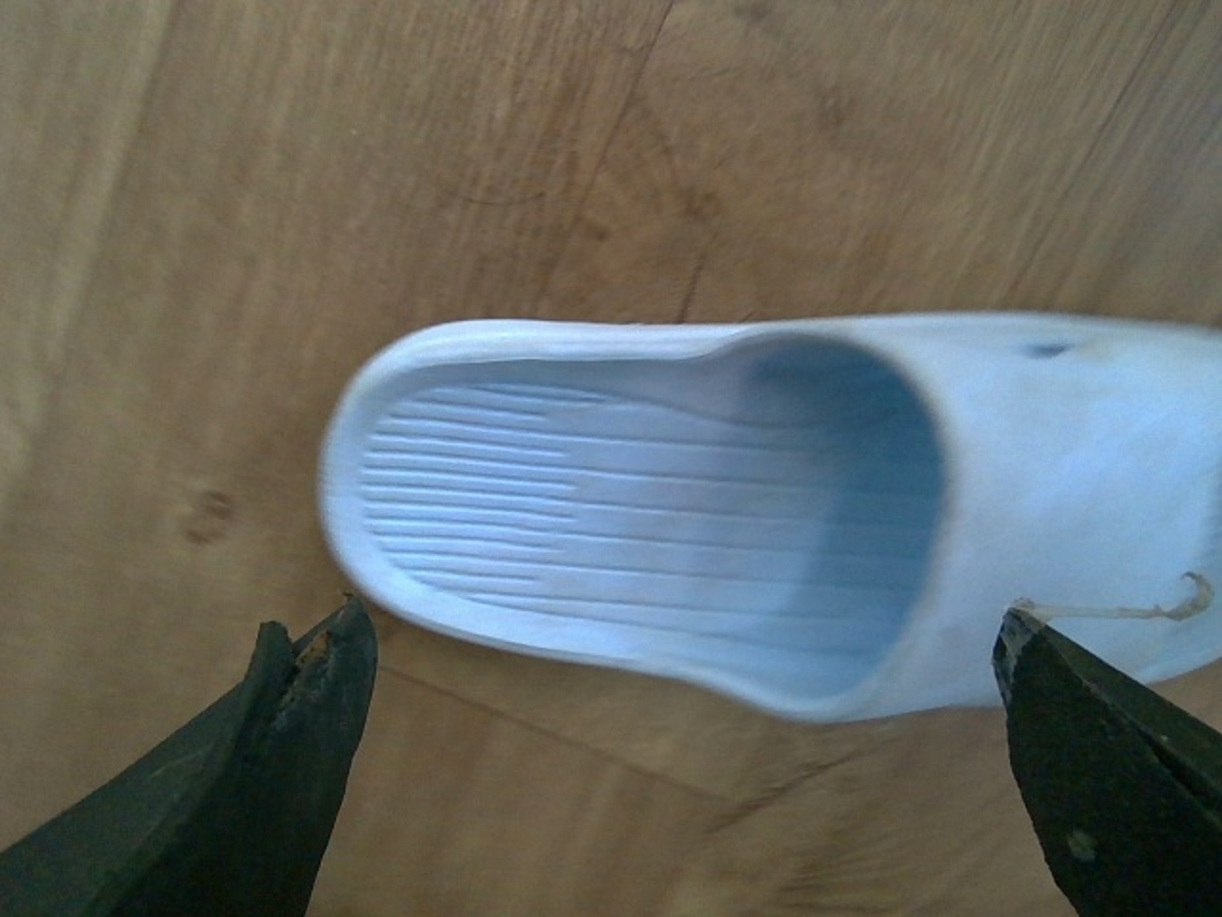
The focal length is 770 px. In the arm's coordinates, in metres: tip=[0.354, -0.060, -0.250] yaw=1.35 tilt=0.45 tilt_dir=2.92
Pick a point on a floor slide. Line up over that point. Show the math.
Floor slide: at (650, 505)
Going straight down, the gripper lands at: (639, 525)
Offset right in the picture: about 0.003 m
Offset up in the picture: about 0.006 m
Picture right, in the arm's axes = (cos(yaw), sin(yaw)) = (cos(1.35), sin(1.35)) = (0.219, 0.976)
Picture up, in the arm's axes = (-sin(yaw), cos(yaw)) = (-0.976, 0.219)
Move = offset right * picture right + offset up * picture up = 0.003 * (0.219, 0.976) + 0.006 * (-0.976, 0.219) = (-0.005, 0.004) m
Goal = tip + move = (0.354, -0.060) + (-0.005, 0.004) = (0.349, -0.056) m
Length of the move = sqrt((-0.005)^2 + 0.004^2) = 0.006 m
Lined up to begin with (within 0.02 m)? 0.006 < 0.02, so yes
